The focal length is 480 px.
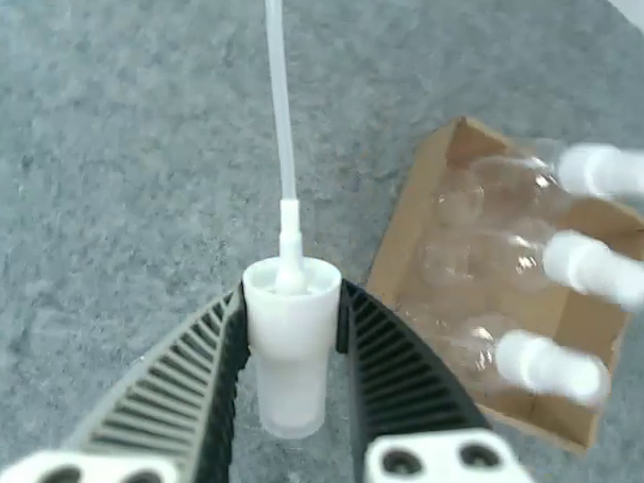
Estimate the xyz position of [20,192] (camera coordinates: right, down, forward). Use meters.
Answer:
(-0.167, -0.027, 0.263)

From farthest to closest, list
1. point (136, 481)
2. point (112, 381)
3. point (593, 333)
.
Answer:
point (593, 333), point (112, 381), point (136, 481)

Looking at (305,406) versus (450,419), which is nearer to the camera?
(450,419)

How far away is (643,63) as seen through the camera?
414mm

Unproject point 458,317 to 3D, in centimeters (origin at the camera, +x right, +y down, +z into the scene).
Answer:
(9.4, 5.3, 33.1)

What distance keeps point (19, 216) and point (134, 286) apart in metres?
0.07

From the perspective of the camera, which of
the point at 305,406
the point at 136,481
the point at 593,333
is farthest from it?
the point at 593,333

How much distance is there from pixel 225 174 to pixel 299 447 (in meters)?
0.17

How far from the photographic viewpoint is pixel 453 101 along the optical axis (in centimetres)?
35.3

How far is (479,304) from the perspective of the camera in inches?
13.25

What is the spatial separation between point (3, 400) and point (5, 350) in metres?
0.03

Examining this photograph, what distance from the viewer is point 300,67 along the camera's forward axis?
322 millimetres

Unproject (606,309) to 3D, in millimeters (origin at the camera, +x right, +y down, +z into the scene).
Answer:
(202, 48, 344)

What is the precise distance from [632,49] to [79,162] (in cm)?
44.3

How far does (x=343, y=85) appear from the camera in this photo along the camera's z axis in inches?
12.96

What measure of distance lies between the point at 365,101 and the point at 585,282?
0.18 metres

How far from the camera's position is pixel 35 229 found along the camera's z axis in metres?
0.26

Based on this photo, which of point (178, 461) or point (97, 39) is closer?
point (178, 461)

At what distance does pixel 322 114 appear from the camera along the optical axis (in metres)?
0.32

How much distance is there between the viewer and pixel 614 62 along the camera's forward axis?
0.41 metres

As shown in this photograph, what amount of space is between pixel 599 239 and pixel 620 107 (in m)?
0.12

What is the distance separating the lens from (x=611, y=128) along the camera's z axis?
39.4 centimetres

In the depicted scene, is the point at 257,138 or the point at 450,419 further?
the point at 257,138
